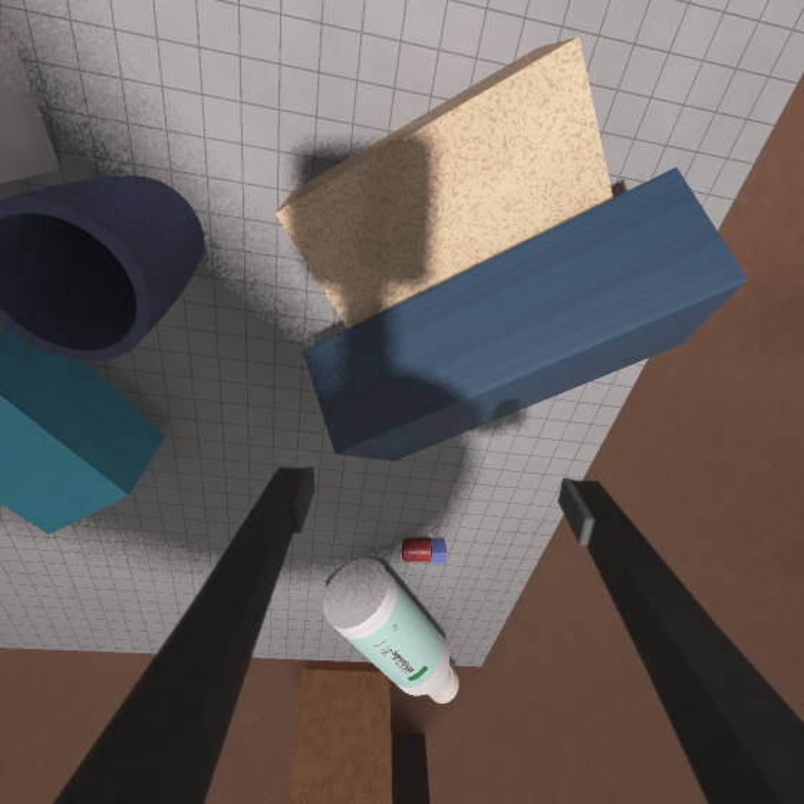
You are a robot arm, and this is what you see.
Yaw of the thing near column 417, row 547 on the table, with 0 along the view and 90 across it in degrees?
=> 83°.
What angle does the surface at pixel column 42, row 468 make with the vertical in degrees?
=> 90°.
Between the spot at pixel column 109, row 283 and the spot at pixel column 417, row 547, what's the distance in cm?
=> 24 centimeters.
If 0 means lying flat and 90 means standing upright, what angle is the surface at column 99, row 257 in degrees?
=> 83°.
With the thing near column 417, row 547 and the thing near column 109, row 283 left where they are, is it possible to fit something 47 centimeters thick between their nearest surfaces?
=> No.
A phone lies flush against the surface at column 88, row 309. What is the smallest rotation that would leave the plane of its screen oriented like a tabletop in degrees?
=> 88°.
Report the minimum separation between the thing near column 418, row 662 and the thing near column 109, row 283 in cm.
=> 22 centimeters.
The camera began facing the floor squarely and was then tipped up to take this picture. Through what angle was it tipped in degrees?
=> 35°.
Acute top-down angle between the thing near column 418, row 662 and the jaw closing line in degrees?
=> 62°.
